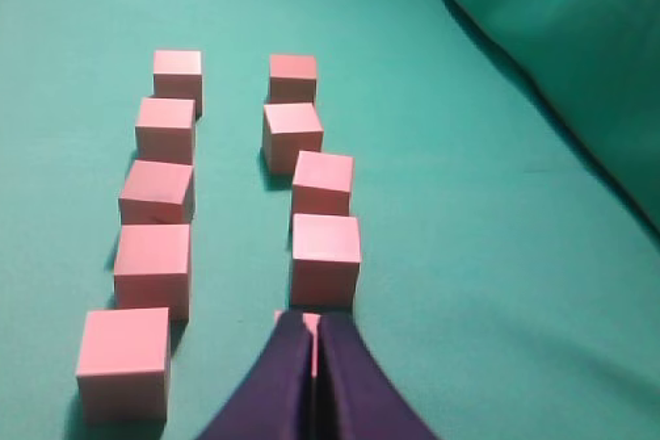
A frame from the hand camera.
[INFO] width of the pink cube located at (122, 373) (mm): 31
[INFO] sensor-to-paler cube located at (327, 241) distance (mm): 286
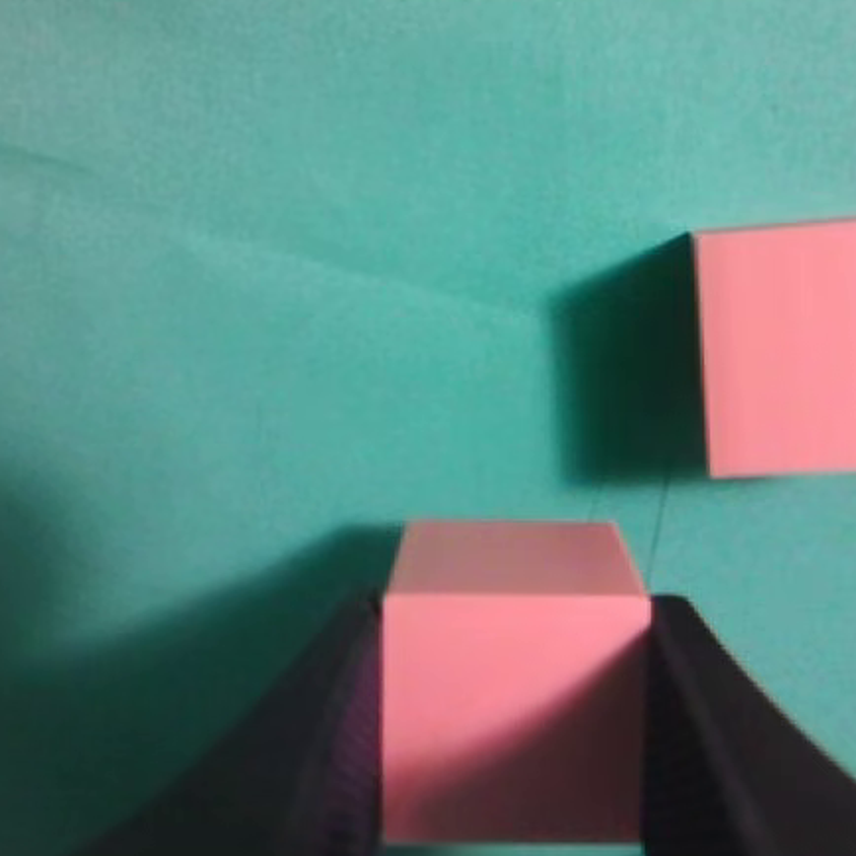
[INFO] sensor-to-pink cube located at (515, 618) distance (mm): 101
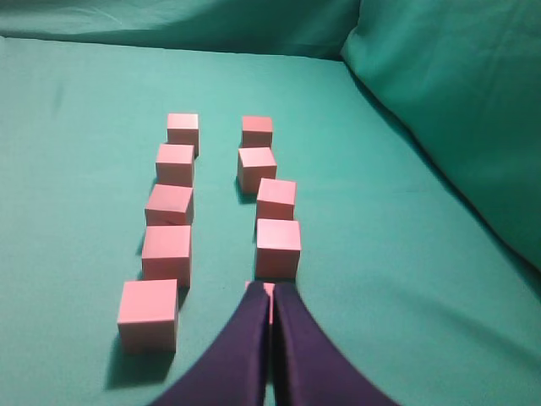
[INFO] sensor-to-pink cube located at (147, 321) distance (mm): 221
